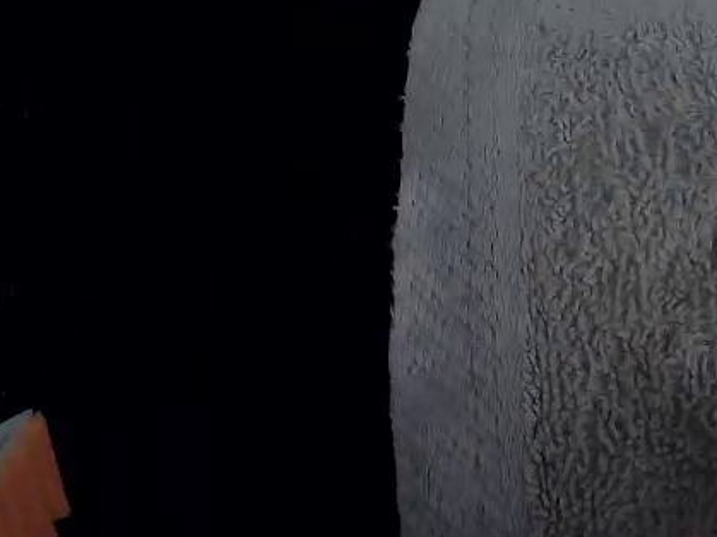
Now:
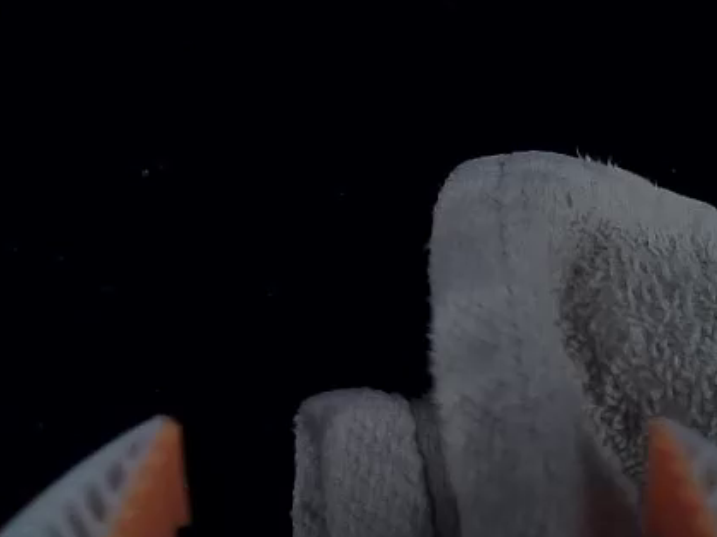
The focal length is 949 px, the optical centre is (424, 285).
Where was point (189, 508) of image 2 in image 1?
moved
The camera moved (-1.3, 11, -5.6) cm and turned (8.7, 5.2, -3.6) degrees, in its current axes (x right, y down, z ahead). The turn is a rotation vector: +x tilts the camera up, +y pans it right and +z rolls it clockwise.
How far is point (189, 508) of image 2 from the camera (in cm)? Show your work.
In image 1: it moved, so can't triangulate
Estimated depth ≈ 12.8 cm
